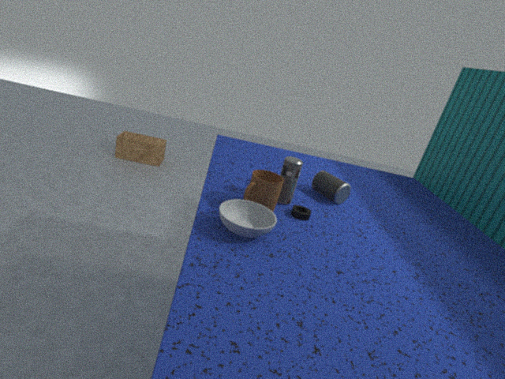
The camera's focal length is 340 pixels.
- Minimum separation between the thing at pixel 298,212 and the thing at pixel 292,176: 3.2 cm
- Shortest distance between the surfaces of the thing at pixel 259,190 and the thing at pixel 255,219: 1.6 cm
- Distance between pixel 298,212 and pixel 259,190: 12.9 cm
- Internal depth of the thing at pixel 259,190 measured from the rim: 9.0 cm
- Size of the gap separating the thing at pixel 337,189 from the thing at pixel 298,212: 14.5 cm
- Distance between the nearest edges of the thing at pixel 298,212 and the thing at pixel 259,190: 4.7 cm
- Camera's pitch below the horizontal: 23 degrees
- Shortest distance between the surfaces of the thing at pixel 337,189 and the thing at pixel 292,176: 13.7 cm
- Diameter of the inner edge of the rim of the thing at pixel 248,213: 13.0 cm
